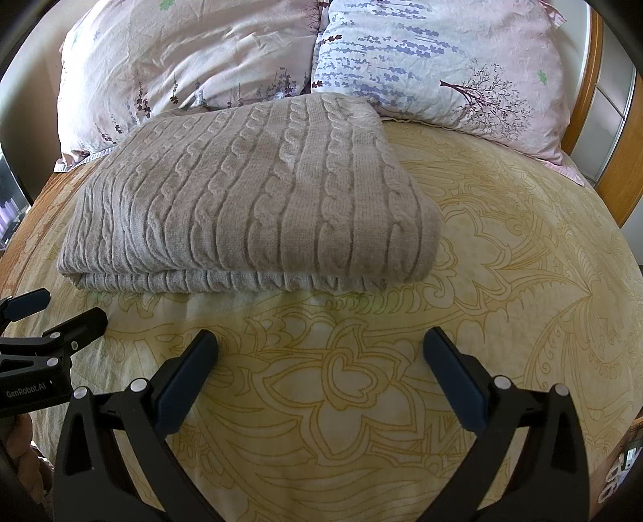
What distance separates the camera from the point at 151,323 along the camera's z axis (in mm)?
118

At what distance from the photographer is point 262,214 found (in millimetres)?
98

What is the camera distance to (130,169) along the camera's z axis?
0.114 metres

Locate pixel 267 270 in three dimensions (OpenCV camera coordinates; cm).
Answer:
(-2.4, 0.4, 10.6)

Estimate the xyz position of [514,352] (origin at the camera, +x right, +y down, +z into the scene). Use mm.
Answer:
(110, 52, 103)

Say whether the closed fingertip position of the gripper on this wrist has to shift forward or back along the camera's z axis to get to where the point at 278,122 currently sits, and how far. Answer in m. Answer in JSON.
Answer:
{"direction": "forward", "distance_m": 0.026}

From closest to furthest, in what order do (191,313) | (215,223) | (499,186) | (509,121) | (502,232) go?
(215,223) → (191,313) → (502,232) → (499,186) → (509,121)

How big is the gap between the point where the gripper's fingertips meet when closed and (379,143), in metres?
0.115

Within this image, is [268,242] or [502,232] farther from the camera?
[502,232]

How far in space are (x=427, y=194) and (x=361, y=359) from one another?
13.4 cm

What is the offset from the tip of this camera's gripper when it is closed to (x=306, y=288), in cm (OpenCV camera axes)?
(-0.9, -2.3, 0.0)

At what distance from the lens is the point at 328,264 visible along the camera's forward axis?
0.098 meters

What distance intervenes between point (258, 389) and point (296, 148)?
0.129 meters

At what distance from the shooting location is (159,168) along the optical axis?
0.378 ft

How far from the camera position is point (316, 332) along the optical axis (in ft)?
0.386

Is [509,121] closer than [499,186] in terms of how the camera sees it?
No

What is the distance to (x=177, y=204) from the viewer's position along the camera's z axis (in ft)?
0.326

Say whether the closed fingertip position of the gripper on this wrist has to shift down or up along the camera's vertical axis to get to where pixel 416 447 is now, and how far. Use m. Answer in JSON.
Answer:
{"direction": "down", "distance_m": 0.047}

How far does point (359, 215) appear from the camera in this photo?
0.096m

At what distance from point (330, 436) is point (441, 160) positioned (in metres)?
0.238

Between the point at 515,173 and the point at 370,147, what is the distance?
21.8 cm

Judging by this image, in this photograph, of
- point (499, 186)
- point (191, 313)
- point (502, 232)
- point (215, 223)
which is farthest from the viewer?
point (499, 186)

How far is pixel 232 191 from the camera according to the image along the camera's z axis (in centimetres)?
10.6

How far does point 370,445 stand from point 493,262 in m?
0.136

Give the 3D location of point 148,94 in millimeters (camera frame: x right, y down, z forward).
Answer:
(-242, -236, 221)

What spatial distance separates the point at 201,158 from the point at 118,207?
57 millimetres
